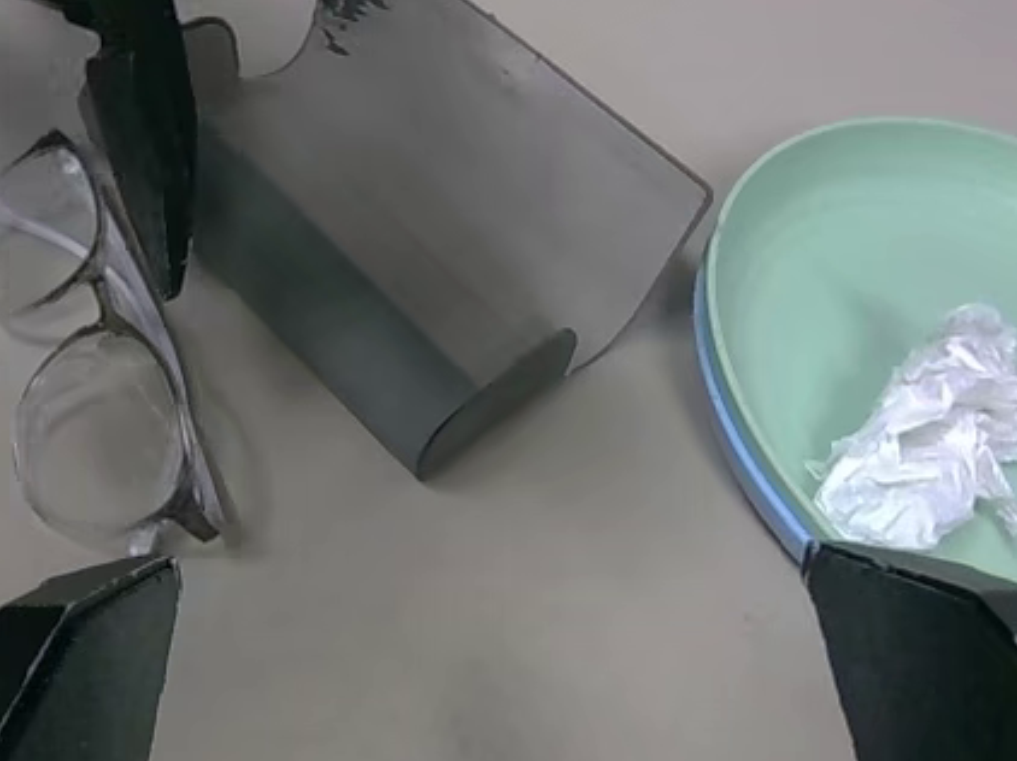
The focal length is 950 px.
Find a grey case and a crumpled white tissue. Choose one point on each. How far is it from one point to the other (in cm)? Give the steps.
Grey case: at (420, 220), depth ≈ 25.7 cm
Crumpled white tissue: at (948, 420), depth ≈ 23.9 cm
Offset across the image ≈ 14.5 cm
Depth offset = 25.7 - 23.9 = 1.8 cm
Distance = √(offset across the image² + depth offset²) = √(14.5² + 1.8²) = 14.6 cm
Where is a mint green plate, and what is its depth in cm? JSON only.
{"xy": [830, 220], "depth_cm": 28.9}
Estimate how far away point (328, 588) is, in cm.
21.7
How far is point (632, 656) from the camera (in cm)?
21.8
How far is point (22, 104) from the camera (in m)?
0.273
